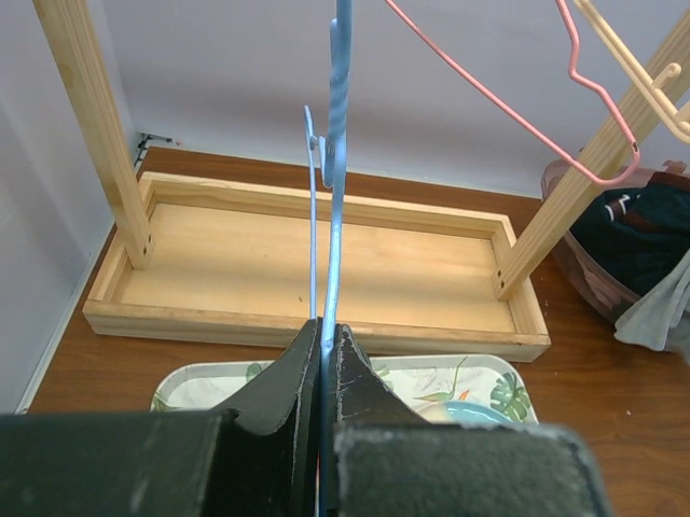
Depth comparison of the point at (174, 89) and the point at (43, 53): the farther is the point at (174, 89).
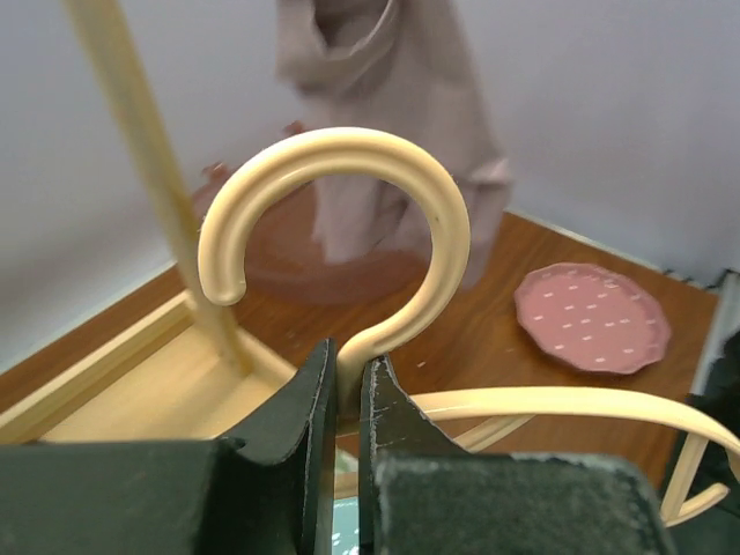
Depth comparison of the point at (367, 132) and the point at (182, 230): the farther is the point at (182, 230).
